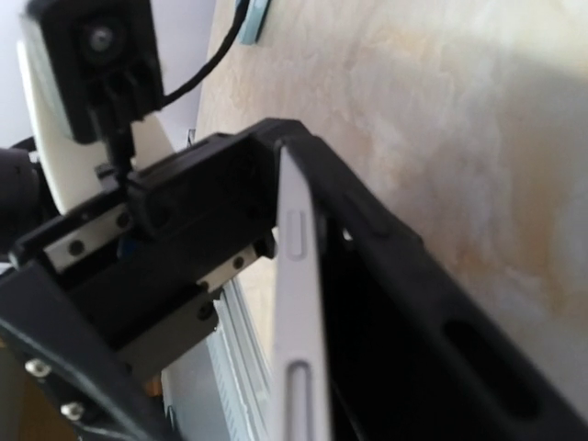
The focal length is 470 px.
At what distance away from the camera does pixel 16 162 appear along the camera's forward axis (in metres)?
0.208

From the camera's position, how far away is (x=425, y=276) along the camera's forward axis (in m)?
0.075

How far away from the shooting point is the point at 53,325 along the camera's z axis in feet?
0.379

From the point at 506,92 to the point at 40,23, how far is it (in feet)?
0.438

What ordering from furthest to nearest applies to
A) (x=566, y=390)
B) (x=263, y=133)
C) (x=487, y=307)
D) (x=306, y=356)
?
(x=263, y=133), (x=487, y=307), (x=566, y=390), (x=306, y=356)

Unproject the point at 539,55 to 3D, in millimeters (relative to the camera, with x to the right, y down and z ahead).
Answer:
(72, -47, 121)

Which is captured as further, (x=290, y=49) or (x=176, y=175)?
(x=290, y=49)

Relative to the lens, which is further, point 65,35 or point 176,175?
point 176,175

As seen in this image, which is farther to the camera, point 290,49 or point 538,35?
point 290,49

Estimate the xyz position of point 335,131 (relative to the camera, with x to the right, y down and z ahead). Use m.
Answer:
(0.024, -0.046, 0.242)

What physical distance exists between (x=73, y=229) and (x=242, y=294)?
0.252m

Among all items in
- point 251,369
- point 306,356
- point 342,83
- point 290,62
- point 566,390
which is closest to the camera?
point 306,356

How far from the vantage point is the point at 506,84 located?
0.133m

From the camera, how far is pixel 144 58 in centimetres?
13.5

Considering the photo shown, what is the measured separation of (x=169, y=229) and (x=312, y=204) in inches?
3.11

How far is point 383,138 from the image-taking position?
199mm

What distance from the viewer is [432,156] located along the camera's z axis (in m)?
0.168

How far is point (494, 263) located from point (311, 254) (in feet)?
0.266

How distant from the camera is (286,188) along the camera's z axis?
0.106 meters

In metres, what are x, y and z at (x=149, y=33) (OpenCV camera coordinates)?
(-0.042, -0.056, 0.133)

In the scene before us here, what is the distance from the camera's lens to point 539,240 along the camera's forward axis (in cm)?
12.1

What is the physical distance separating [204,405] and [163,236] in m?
0.421

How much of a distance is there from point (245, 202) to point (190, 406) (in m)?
0.509
